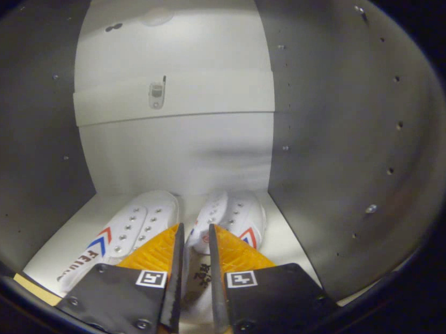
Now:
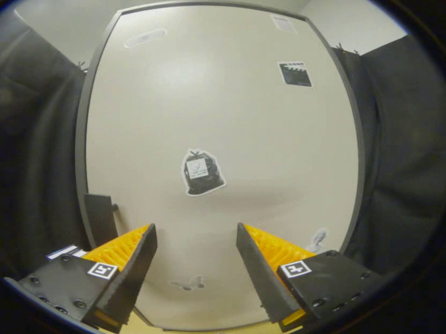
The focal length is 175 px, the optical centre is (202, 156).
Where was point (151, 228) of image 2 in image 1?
moved
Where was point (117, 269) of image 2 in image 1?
on the gripper
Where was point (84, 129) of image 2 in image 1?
moved
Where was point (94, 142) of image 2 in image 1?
moved
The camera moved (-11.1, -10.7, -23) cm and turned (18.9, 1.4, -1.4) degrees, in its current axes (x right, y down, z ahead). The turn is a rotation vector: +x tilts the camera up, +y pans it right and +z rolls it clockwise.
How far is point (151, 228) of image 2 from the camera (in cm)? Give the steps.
In image 1: it moved, so can't triangulate
Estimated depth ≈ 13.9 cm
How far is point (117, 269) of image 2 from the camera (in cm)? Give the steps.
In image 1: it moves with the camera, so can't triangulate
Estimated depth ≈ 6.5 cm
